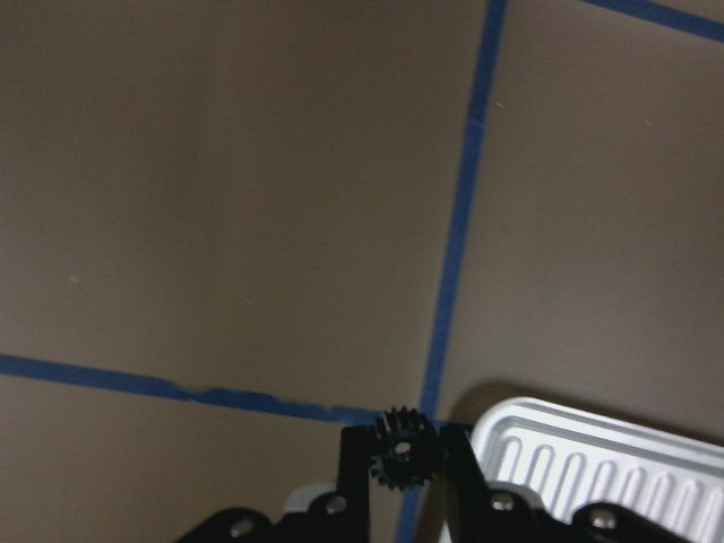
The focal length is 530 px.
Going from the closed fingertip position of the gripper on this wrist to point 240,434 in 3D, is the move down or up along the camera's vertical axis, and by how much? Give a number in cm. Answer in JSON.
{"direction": "down", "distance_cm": 2.9}

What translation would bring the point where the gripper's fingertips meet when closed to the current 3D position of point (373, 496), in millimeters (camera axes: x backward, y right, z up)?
(-137, -6, -69)

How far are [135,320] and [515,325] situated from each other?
0.201 metres

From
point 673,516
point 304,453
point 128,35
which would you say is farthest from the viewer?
point 673,516

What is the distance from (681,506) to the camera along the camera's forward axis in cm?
31.2

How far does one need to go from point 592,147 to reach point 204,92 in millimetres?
204

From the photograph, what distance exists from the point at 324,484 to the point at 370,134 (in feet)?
0.622

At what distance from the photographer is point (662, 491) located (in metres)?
0.309

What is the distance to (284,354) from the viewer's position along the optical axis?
277 mm

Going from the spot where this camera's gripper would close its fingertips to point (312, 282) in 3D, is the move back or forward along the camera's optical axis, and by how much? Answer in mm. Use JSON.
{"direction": "forward", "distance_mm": 115}

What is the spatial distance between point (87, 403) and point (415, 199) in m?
0.199

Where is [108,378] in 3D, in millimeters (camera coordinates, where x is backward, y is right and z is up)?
(-273, -133, -55)

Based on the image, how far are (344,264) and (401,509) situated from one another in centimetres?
14.5

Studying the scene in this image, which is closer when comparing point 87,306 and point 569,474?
point 87,306

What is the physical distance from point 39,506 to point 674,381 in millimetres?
356

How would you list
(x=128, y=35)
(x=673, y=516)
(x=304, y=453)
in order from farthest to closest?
(x=673, y=516) > (x=304, y=453) > (x=128, y=35)

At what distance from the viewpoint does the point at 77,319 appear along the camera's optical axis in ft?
0.863

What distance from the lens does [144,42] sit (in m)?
0.252

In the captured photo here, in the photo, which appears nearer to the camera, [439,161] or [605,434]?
[439,161]

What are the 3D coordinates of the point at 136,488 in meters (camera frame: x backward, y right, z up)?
(-0.276, -0.120, -0.114)

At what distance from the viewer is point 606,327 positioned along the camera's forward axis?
0.973ft

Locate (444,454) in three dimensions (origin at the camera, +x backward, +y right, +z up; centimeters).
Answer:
(-14.7, 2.2, -5.1)

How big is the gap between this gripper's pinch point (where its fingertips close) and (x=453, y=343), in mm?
134

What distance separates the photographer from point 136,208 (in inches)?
10.27

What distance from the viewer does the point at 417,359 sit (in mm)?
286

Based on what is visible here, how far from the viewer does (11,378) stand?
0.264 m

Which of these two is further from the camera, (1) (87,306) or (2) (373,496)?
(2) (373,496)
